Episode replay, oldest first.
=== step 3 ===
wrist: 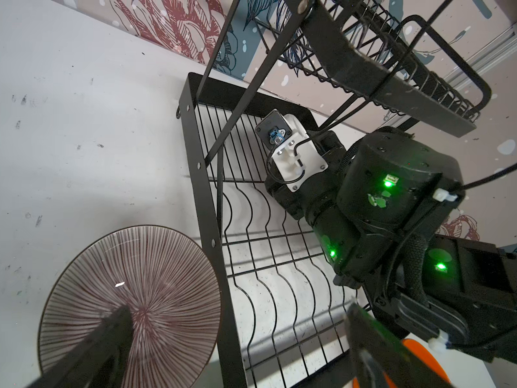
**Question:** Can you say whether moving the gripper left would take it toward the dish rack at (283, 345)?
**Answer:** Nope

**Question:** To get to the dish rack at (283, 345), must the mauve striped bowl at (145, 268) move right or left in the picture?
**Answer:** Right

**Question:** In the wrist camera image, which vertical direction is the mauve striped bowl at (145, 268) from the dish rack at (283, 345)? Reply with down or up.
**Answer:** Up

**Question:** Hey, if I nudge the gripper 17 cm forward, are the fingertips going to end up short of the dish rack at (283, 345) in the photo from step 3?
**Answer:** Nope

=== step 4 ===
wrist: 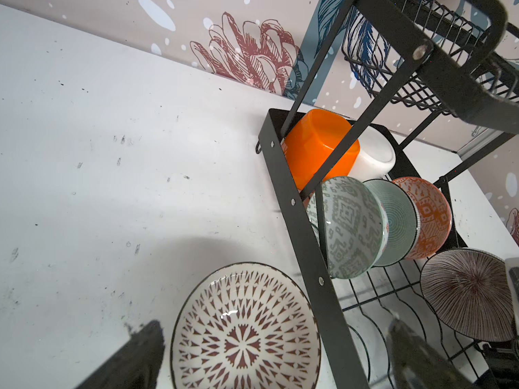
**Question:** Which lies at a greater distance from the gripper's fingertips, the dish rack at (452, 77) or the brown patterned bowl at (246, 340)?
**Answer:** The dish rack

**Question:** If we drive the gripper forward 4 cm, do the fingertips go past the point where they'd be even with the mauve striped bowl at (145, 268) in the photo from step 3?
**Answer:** Nope

